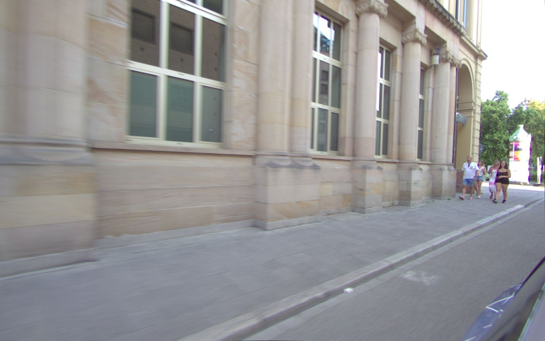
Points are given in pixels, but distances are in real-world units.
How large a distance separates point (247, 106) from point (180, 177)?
2.05 metres

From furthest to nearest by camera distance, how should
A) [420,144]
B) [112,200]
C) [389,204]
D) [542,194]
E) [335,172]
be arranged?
[542,194] → [420,144] → [389,204] → [335,172] → [112,200]

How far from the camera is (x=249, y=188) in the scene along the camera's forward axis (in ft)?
19.0

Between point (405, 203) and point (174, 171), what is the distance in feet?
26.8

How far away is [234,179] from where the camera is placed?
5.60 m

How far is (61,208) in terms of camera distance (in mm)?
3477

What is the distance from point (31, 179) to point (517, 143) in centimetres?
3403

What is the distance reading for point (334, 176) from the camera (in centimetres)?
759

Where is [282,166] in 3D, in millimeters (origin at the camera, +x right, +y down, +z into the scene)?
(272, -11, 5776)

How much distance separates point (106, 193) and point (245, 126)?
113 inches

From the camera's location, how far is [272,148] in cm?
584

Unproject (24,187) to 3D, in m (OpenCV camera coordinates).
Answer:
(-2.82, 0.23, 3.26)

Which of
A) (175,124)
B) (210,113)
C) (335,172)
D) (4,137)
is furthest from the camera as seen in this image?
(335,172)

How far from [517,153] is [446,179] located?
21.0m

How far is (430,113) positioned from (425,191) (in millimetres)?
3199

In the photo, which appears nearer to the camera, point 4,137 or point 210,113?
point 4,137

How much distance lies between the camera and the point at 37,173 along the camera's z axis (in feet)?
10.9

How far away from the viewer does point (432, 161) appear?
1163 centimetres

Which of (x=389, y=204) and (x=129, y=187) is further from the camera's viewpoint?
(x=389, y=204)

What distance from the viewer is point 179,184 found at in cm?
487

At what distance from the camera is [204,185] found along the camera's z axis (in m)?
5.16

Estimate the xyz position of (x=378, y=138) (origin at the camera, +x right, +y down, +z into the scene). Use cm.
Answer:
(375, -93, 961)

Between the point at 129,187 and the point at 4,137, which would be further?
the point at 129,187
